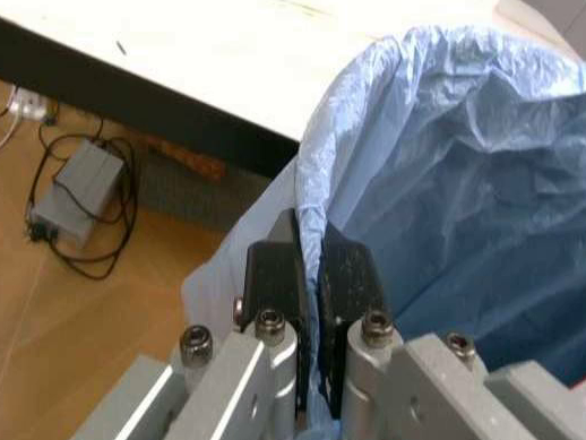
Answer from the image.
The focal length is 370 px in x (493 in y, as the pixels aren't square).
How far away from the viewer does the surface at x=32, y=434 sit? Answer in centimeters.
67.7 centimeters
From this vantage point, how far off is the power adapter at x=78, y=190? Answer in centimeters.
93.1 centimeters
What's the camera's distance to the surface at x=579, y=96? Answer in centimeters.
17.0 centimeters
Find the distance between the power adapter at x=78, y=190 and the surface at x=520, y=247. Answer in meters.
1.004 meters
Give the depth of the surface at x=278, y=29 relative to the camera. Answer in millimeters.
304 millimeters
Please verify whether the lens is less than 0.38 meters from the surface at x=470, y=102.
yes
